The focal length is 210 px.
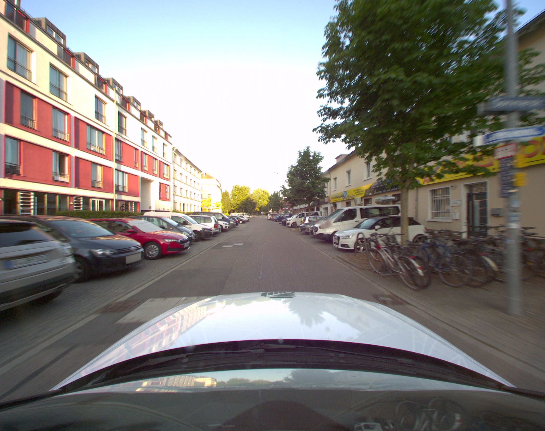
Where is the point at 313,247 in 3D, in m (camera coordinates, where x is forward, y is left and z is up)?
(10.70, -2.11, -1.62)

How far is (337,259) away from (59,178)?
22897 mm

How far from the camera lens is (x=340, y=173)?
25.7 metres

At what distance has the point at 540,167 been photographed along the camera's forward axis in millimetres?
6979

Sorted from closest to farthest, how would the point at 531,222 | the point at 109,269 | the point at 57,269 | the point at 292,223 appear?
the point at 57,269, the point at 109,269, the point at 531,222, the point at 292,223

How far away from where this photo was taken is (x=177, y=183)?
40727 mm

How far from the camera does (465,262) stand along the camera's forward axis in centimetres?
420

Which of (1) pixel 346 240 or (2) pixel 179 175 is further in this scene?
(2) pixel 179 175

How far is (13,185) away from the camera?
1418 cm

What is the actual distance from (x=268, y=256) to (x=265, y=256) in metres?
0.21

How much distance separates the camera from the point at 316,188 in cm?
2047

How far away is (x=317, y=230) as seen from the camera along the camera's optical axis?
11.2 meters

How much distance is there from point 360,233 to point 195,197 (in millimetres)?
52447

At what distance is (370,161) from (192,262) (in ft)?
26.4

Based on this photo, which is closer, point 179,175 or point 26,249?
point 26,249

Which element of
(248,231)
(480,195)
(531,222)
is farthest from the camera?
(248,231)

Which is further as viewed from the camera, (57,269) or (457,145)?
(457,145)

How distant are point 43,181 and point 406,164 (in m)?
23.8

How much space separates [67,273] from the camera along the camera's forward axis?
3625mm

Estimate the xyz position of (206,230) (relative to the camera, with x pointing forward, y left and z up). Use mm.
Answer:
(13352, 4226, -943)

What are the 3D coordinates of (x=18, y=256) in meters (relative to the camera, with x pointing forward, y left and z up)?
(2.99, 3.61, -0.57)

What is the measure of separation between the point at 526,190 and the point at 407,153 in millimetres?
5548

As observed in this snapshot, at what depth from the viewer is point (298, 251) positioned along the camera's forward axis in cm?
917
